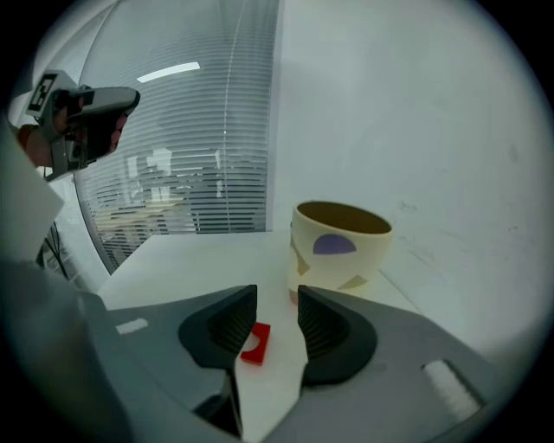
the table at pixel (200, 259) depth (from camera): 35.1 cm
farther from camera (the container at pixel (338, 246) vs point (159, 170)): point (159, 170)
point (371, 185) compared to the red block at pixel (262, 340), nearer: the red block at pixel (262, 340)
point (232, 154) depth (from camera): 43.8 cm
